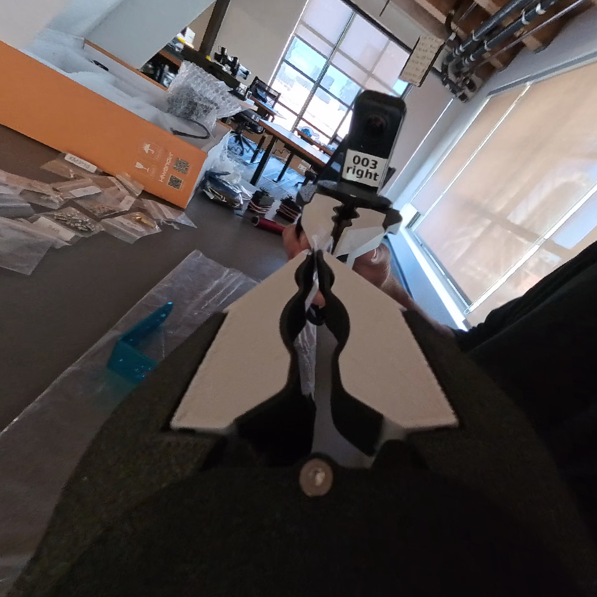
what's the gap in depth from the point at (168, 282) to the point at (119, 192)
7.1 centimetres
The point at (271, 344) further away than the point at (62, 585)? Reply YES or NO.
YES
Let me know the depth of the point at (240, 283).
37.2 centimetres
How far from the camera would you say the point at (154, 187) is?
41.5 centimetres
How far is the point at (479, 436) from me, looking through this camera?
6.1 centimetres
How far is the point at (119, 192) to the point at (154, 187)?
4.9 centimetres
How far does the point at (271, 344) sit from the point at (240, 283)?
29.6 centimetres
